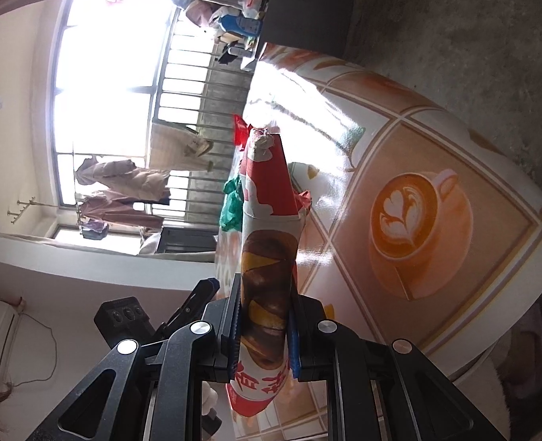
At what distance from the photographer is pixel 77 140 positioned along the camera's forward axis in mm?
1993

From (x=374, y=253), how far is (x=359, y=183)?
0.05 m

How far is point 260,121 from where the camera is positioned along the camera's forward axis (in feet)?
1.42

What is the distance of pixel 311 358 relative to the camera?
73 mm

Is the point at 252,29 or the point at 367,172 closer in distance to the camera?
the point at 367,172

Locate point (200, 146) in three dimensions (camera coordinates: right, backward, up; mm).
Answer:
(-711, -2336, 757)

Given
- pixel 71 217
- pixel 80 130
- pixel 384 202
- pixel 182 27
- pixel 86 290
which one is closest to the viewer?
pixel 384 202

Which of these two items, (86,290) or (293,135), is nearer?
(293,135)

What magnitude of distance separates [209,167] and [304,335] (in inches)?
100.97

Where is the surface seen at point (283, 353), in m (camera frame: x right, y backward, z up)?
(0.006, -0.100, -0.060)

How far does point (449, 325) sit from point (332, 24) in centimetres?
127.8

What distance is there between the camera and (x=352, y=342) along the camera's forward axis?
7.3 centimetres

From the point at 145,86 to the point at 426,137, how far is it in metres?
2.63

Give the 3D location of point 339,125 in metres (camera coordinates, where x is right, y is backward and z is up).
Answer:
(0.060, -0.195, 0.083)

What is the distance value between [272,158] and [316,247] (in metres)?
0.14

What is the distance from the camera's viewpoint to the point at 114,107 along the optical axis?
6.463 ft

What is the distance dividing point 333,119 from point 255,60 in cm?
97.4

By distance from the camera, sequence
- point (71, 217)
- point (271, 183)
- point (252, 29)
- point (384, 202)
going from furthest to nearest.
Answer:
point (71, 217) > point (252, 29) > point (384, 202) > point (271, 183)

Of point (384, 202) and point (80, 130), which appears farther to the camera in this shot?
point (80, 130)

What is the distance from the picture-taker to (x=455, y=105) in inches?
18.16

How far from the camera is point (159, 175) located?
1.92m

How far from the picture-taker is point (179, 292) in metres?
1.43

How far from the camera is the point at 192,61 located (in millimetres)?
1887
